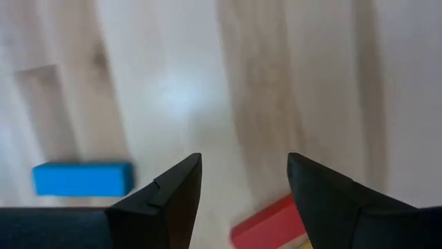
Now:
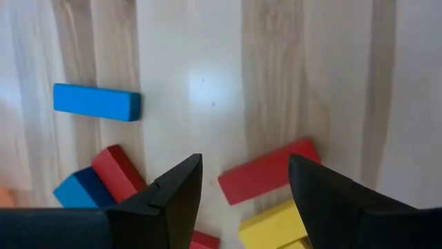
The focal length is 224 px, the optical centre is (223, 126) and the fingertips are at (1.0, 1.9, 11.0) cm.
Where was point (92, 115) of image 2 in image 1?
[82, 195]
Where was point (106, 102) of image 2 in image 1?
[96, 180]
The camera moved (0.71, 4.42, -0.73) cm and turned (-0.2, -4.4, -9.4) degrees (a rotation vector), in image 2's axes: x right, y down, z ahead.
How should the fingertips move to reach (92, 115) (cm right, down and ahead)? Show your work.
Match in image 1: (82, 195)
Lens distortion: small
Corrected for the turn = (82, 195) rotated by (0.2, 4.4, 9.4) degrees = (96, 170)
Shift in y = 170 - 115 = 55 px
Pixels from centre = 170 - 126 = 44 px
Depth = (focal length × move down - pixels from centre × move ahead) / shift = (224 × 4.42 - 44 × (-0.73)) / 55 = (990.08 - (-32.12)) / 55 = 1022.2 / 55 = 18.6 cm
Right of the camera = (x - centre x) × depth / focal length = (92 - 223) × 18.6 / 224 = -10.9 cm
Down from the camera = (y - centre y) × depth / focal length = (115 - 126) × 18.6 / 224 = -0.9 cm
From the fingertips = (right, down, depth) - fingertips = (-10.9, -0.9, 18.6) - (1.0, 1.9, 11.0) = (-11.9, -2.8, 7.6) cm
If I closed now, would that point be between the fingertips? no
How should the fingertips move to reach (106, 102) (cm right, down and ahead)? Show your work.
Match in image 1: (96, 180)
Lens distortion: small
Corrected for the turn = (96, 180) rotated by (0.2, 4.4, 9.4) degrees = (111, 158)
Shift in y = 158 - 102 = 56 px
Pixels from centre = 158 - 126 = 32 px
Depth = (focal length × move down - pixels from centre × move ahead) / shift = (224 × 4.42 - 32 × (-0.73)) / 56 = (990.08 - (-23.36)) / 56 = 1013.44 / 56 = 18.1 cm
Right of the camera = (x - centre x) × depth / focal length = (106 - 223) × 18.1 / 224 = -9.5 cm
Down from the camera = (y - centre y) × depth / focal length = (102 - 126) × 18.1 / 224 = -1.9 cm
From the fingertips = (right, down, depth) - fingertips = (-9.5, -1.9, 18.1) - (1.0, 1.9, 11.0) = (-10.5, -3.8, 7.1) cm
If I closed now, would that point be between the fingertips? no
